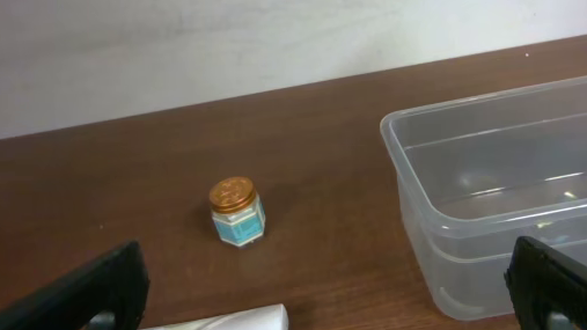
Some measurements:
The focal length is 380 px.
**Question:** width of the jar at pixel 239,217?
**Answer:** 4.2 centimeters.

